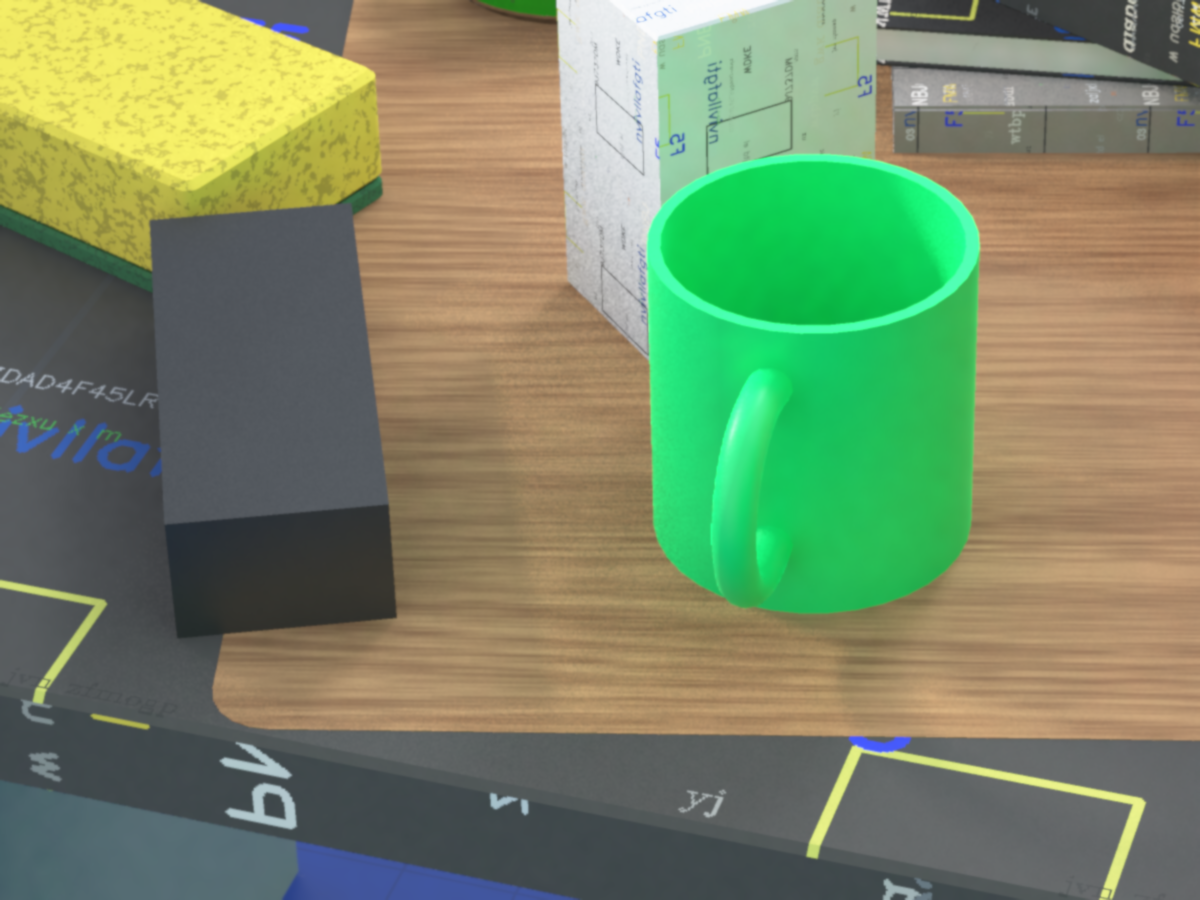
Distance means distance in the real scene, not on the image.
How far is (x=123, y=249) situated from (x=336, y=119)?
0.065 meters

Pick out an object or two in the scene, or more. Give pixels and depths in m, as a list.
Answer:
- block (268,423): 0.959 m

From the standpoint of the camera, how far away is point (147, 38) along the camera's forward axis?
1094mm

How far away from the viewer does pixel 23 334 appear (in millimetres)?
1052

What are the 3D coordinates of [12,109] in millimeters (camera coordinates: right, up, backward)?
(-152, 88, -1067)

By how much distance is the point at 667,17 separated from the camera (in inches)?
38.53

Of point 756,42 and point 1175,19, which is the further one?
point 1175,19

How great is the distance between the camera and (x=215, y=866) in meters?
1.816

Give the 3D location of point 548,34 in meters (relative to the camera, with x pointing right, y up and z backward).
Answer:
(-0.015, 0.118, -1.169)

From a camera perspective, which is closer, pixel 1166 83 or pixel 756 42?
pixel 756 42

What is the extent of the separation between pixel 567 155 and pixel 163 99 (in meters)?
0.110

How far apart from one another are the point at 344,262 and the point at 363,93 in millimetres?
78

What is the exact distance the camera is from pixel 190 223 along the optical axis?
3.382ft

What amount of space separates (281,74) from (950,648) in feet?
0.850

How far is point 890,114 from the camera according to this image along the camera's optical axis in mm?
1128

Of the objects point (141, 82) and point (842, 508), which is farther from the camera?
point (141, 82)

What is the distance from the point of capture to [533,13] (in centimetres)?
116.8

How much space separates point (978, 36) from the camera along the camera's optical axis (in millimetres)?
1112
